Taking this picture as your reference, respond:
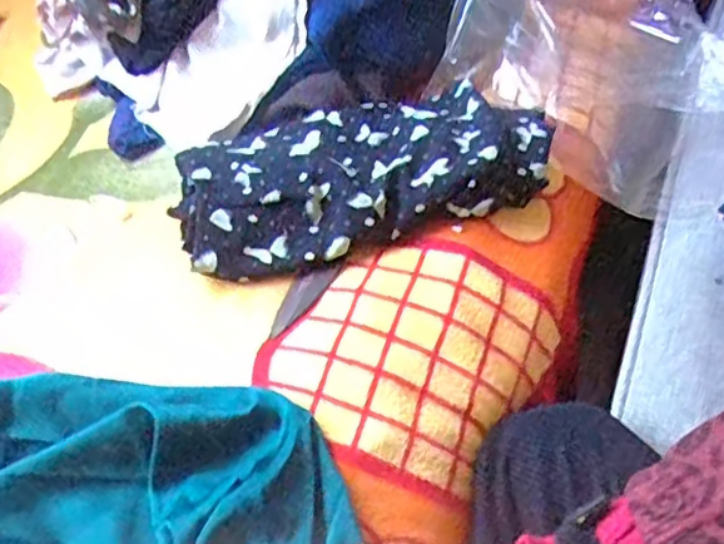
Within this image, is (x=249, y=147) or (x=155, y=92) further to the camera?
(x=155, y=92)

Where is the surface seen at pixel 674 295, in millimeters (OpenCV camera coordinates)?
(234, 17, 566)

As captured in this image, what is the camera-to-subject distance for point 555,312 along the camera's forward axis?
0.566 meters

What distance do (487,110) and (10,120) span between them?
0.446m

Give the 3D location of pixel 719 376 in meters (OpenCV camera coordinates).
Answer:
(0.242, 0.071, 0.510)

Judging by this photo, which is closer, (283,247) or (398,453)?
(398,453)

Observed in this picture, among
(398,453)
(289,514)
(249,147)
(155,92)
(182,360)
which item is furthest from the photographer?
(155,92)

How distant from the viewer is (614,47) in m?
0.711

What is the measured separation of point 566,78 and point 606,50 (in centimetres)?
8.0

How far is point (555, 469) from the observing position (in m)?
0.473

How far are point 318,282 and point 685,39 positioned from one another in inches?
16.47

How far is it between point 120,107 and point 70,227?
0.141 metres

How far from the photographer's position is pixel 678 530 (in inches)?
12.23

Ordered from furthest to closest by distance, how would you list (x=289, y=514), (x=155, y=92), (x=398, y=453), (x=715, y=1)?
(x=715, y=1) > (x=155, y=92) > (x=398, y=453) > (x=289, y=514)

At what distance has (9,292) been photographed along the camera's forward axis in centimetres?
56.3

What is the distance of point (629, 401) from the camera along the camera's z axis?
536 mm

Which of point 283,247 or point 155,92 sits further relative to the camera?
point 155,92

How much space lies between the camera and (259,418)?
1.494ft

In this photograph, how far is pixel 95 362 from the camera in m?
0.523

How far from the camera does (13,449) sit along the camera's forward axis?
45.3cm

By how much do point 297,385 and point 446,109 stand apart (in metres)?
0.282

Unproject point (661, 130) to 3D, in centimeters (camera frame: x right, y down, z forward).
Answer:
(25.2, -11.8, 63.3)

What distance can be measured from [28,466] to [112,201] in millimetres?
260
